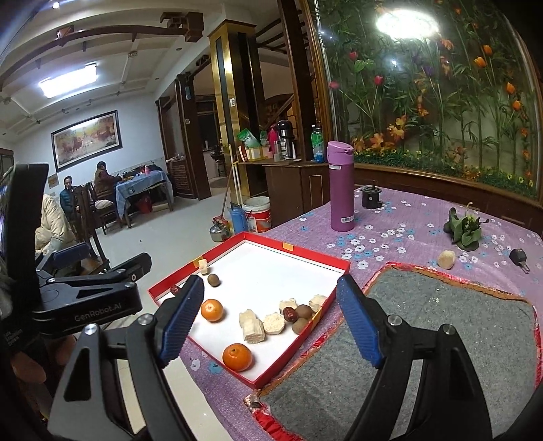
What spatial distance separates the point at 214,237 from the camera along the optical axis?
217.8 cm

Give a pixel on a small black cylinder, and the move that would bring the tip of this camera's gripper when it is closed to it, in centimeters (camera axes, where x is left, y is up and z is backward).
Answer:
(370, 196), offset (-32.2, 12.3, -47.9)

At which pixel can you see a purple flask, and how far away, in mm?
[341, 186], 472 mm

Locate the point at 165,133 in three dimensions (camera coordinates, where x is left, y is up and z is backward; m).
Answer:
(2.454, 2.163, -4.201)

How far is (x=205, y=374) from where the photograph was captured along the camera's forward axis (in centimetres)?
21.3

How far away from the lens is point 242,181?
2364 millimetres

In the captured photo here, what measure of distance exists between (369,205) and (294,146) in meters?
1.429

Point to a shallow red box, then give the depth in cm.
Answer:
(298,249), 40.9 cm

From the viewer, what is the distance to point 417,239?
16.40 inches

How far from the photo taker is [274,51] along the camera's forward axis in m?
3.220

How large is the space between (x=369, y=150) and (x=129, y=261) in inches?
62.24

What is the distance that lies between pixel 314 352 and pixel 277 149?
1873 millimetres

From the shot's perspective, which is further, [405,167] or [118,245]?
[118,245]

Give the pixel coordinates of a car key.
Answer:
[519,258]

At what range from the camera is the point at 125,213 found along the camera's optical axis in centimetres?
293.6

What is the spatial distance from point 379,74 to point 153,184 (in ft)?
11.673

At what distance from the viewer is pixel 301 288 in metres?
0.333

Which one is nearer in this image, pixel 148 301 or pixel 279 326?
pixel 279 326

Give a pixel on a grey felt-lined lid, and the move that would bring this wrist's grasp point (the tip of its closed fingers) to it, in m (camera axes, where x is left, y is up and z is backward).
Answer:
(421, 302), offset (-0.240, -0.088, -0.119)

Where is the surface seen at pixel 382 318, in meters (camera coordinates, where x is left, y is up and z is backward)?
(-0.051, -0.042, -0.077)

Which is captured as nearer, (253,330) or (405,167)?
(253,330)

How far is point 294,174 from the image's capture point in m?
1.684

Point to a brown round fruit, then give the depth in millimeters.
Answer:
[213,281], 344 millimeters
